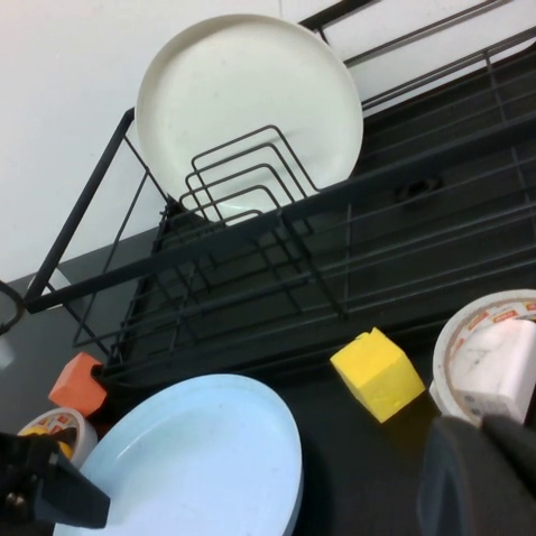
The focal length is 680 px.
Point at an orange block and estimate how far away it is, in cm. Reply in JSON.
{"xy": [75, 391], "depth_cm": 57.7}
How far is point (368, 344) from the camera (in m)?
0.43
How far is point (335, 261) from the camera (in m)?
0.56
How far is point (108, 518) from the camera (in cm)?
48.7
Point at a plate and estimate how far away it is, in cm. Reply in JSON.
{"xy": [202, 460], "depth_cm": 48.0}
